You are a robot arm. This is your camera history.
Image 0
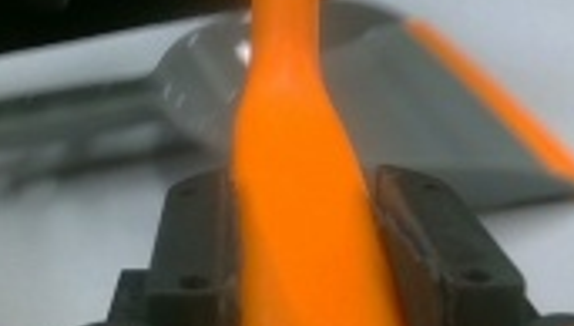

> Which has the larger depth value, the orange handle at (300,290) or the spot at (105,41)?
The spot at (105,41).
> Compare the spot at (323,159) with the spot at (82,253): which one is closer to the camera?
The spot at (323,159).
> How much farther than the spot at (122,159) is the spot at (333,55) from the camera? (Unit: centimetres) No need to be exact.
Approximately 6 cm.
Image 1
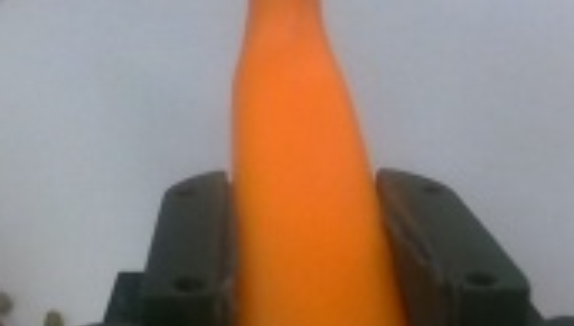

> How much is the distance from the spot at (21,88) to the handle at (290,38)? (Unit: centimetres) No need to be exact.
Approximately 16 cm.
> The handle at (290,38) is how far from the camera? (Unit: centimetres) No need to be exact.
Approximately 11 cm.
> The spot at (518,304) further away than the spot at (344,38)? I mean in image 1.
No.
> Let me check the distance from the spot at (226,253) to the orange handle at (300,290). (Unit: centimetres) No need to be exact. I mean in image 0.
Approximately 1 cm.
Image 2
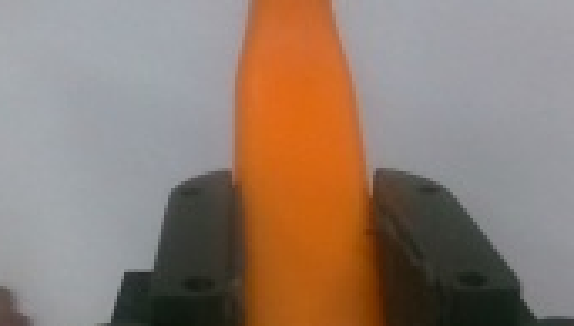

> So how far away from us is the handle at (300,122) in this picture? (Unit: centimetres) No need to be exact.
Approximately 10 cm.
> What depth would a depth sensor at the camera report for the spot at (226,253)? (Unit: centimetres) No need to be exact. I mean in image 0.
Approximately 8 cm.
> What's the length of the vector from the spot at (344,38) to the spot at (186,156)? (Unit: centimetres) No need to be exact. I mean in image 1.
Approximately 8 cm.
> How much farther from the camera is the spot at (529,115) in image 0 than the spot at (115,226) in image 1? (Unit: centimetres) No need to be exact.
12 cm.
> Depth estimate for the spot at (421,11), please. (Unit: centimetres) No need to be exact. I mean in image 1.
Approximately 28 cm.
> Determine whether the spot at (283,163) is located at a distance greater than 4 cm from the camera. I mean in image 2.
Yes.
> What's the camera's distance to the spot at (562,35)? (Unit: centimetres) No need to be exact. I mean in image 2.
Approximately 26 cm.
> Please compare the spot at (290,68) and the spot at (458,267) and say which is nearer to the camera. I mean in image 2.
The spot at (458,267).
